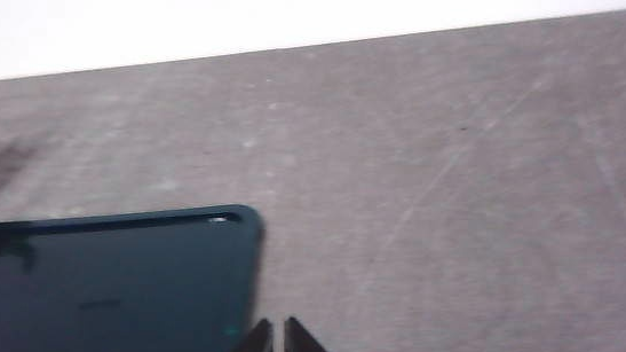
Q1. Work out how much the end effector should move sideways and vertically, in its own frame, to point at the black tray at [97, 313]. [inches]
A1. Left 4.1 in, down 3.7 in.

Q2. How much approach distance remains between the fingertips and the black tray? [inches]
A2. 6.2 in.

